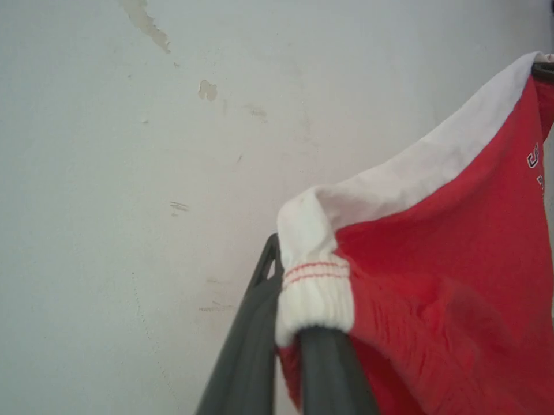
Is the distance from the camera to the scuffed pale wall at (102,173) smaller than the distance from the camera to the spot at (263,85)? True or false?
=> True
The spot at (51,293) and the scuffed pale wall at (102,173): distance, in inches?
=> I'd say 4 inches.
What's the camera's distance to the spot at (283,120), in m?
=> That's 0.32 metres.
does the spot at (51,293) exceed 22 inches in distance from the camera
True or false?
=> False
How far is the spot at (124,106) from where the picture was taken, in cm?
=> The camera is 25 centimetres from the spot at (124,106).
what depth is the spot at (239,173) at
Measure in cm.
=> Its depth is about 30 centimetres.
